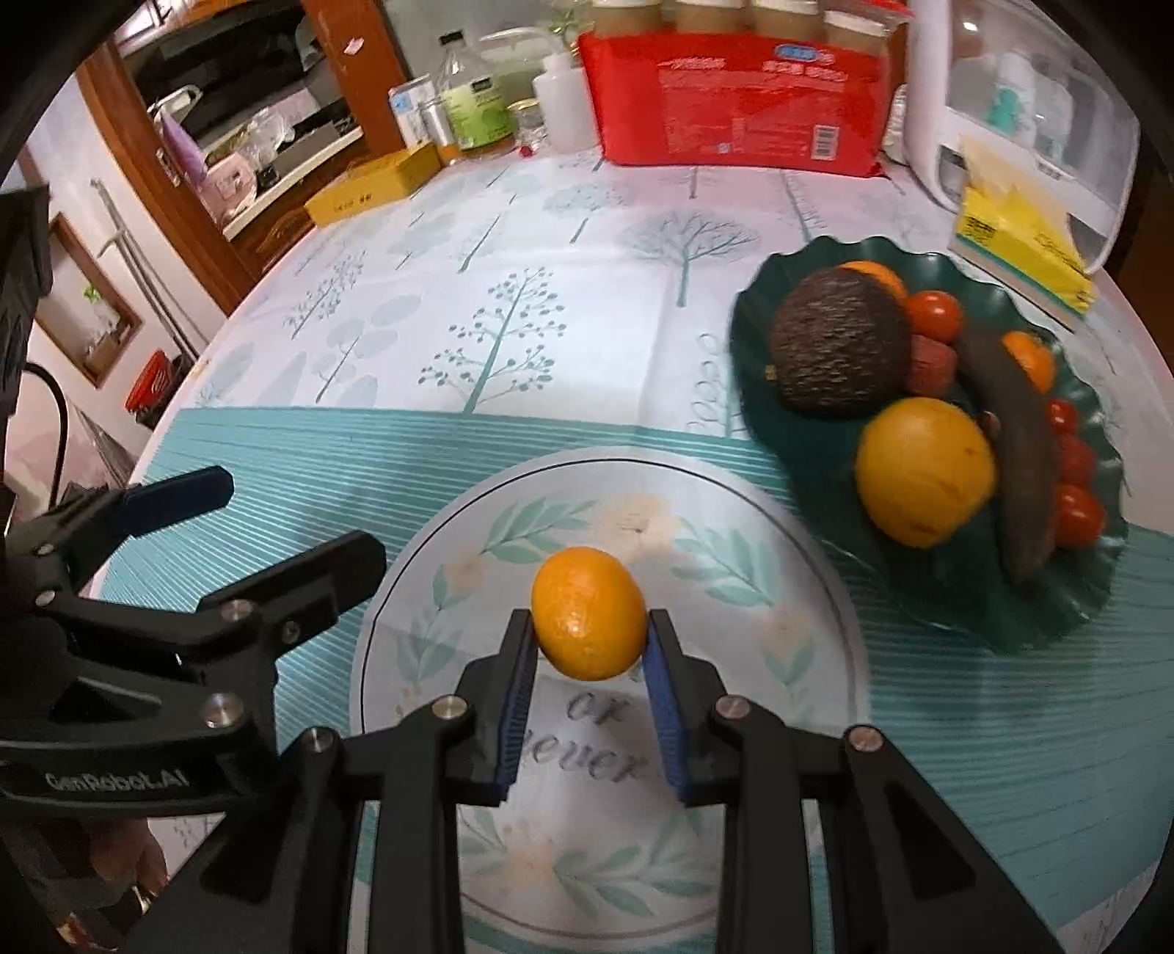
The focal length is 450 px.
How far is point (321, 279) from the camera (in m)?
0.358
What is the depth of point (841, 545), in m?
0.129
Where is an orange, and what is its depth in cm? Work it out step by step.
Location: (585, 597)
Edge pixels: (576, 546), (601, 679)
Size in the image = √((601 - 576)² + (679 - 546)²) = 135 px
Actual size ≈ 3.4 cm
Depth = focal length · actual size / size in the image = 450 · 3.4 / 135 = 11.3 cm
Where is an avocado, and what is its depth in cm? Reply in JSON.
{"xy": [841, 339], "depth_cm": 13.7}
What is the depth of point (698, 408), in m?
0.195
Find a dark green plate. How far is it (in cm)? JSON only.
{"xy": [955, 588], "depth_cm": 12.5}
